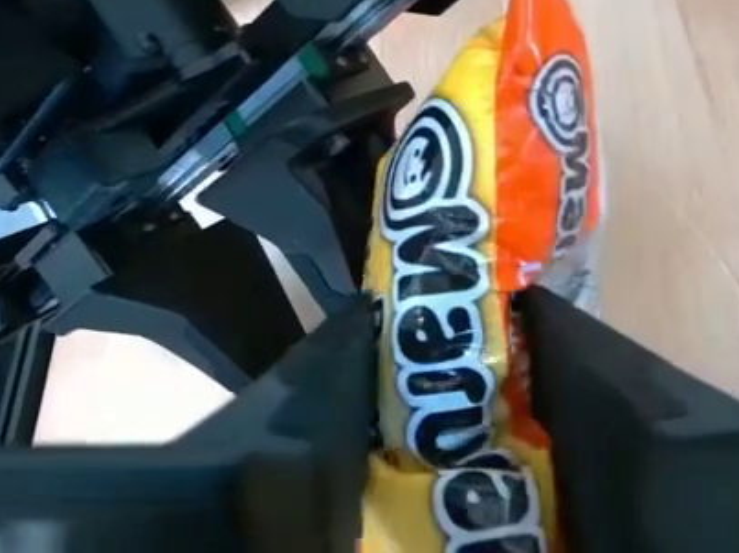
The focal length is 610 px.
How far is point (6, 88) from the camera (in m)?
0.098
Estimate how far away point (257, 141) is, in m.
0.119
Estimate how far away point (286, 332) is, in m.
0.153
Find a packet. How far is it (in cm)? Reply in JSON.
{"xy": [486, 207], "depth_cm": 8.8}
